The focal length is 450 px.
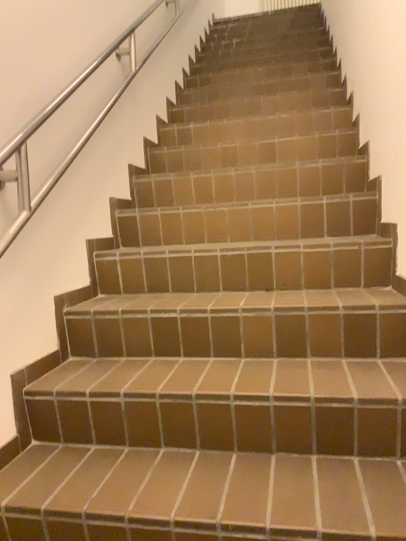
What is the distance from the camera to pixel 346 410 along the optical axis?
1.17 meters

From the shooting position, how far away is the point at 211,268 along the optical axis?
1771 millimetres

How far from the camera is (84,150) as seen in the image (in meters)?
1.87

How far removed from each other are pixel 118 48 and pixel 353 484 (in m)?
2.15

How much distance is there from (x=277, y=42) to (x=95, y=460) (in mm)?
4030

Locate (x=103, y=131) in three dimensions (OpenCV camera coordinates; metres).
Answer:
(-0.45, -0.61, 2.07)

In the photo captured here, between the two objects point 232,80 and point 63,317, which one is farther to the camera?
point 232,80

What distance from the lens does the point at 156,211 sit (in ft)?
6.92

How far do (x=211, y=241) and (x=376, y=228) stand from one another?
0.68 meters

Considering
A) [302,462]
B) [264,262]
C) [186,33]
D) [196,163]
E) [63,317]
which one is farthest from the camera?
[186,33]

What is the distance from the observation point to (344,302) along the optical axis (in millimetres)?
1512

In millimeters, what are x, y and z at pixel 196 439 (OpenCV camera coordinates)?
(-15, 498, 1282)

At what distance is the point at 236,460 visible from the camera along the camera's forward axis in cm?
121

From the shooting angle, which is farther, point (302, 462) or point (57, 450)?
point (57, 450)

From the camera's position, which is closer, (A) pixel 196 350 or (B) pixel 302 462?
(B) pixel 302 462

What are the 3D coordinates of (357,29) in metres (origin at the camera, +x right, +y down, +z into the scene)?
(0.75, -1.14, 2.18)

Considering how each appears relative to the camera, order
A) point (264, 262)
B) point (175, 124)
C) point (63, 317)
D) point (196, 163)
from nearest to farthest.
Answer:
point (63, 317) → point (264, 262) → point (196, 163) → point (175, 124)

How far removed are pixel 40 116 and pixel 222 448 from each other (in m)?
1.22

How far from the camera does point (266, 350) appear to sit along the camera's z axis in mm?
1480

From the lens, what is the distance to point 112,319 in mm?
1584

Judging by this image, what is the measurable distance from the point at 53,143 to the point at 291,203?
1.06 m

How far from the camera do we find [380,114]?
5.83ft

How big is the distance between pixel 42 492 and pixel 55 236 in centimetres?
83
